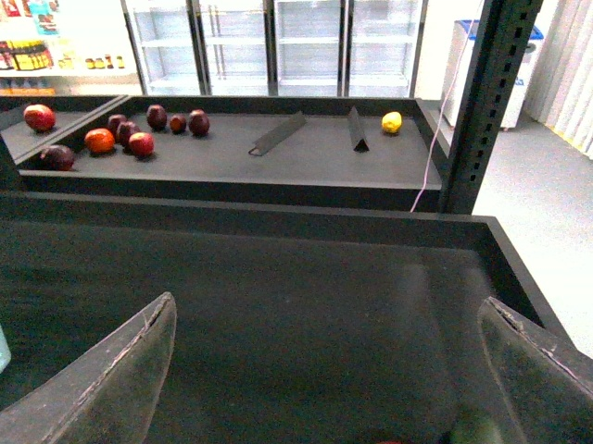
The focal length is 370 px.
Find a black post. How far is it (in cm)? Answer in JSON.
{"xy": [507, 20], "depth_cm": 56.7}
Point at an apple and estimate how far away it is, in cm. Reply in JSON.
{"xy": [40, 117], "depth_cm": 134.5}
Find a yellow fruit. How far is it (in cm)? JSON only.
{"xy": [392, 119], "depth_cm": 131.1}
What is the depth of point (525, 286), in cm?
59.1
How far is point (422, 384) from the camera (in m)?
0.514
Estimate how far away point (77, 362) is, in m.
0.069
